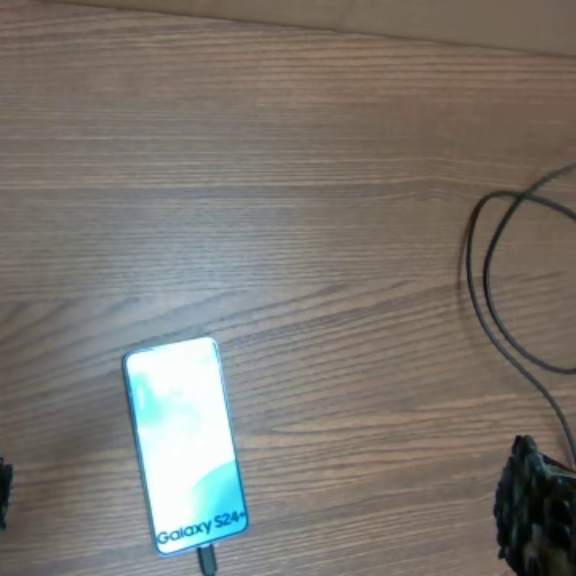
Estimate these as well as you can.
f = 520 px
[INFO] the phone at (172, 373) left/right of gripper: left
[INFO] remaining stroke from fingertips to the phone: 27 cm
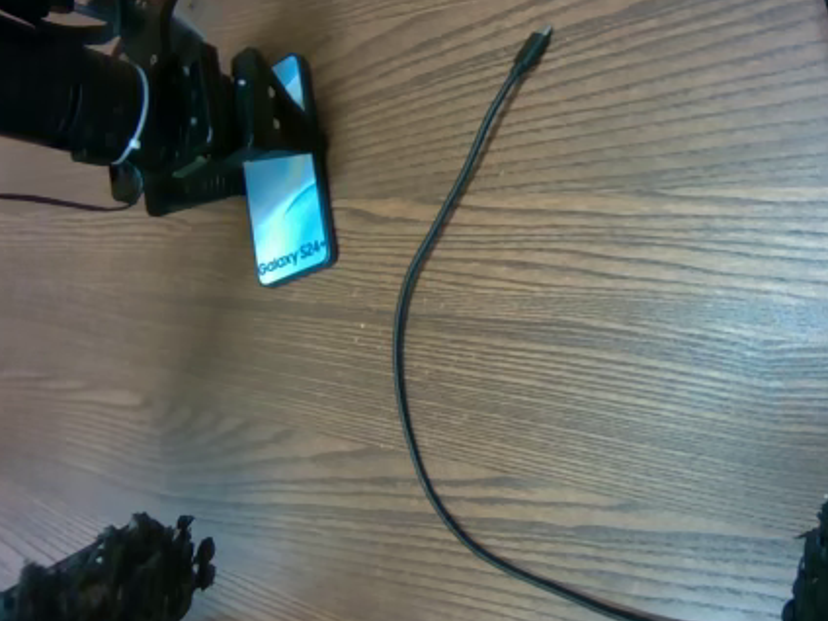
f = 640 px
[INFO] the phone left/right of gripper: left
[INFO] remaining stroke from fingertips to the phone: 37 cm
